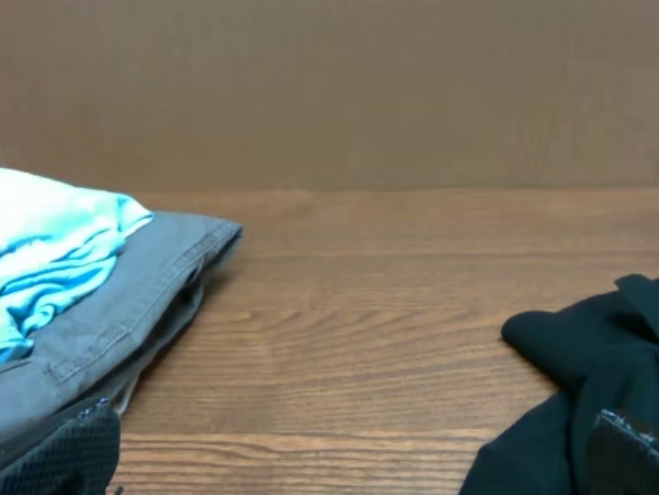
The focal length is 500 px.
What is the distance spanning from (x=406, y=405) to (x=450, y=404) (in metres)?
0.03

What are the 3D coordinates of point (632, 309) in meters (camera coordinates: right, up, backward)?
(0.221, -0.045, -0.346)

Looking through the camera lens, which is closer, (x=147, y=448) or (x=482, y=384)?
(x=147, y=448)

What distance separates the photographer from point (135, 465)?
0.29m

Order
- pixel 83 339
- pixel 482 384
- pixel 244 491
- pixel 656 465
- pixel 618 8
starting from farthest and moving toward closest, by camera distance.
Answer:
pixel 618 8 → pixel 482 384 → pixel 83 339 → pixel 244 491 → pixel 656 465

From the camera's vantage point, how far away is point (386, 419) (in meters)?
0.31

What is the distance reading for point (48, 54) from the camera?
0.56 metres

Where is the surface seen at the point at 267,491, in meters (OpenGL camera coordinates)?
(-0.033, -0.132, -0.268)

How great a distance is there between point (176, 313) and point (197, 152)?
293 millimetres

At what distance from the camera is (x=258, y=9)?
1.699 feet

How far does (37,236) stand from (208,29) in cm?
29.8

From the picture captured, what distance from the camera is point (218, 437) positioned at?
302mm

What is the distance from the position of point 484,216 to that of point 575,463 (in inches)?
12.90

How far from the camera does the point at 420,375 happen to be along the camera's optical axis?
33.7 centimetres

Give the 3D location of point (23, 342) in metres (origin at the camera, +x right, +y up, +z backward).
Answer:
(-0.170, -0.053, -0.283)

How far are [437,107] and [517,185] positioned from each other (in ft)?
0.47

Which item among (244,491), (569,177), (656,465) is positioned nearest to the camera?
(656,465)

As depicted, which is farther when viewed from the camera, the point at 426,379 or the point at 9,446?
the point at 426,379

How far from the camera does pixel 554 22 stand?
503 millimetres

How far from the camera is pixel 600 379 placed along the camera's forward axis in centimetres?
28.6

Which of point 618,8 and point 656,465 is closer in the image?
point 656,465

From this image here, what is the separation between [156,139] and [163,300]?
0.33 metres

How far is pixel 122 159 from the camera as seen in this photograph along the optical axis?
24.35 inches
